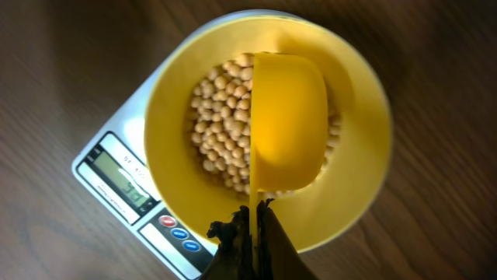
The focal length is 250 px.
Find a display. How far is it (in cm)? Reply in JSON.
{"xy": [104, 162], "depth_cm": 20.1}
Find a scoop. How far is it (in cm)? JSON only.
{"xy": [289, 133], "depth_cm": 9.8}
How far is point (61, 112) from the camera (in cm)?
21.3
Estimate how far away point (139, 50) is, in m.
0.197
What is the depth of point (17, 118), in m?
0.218
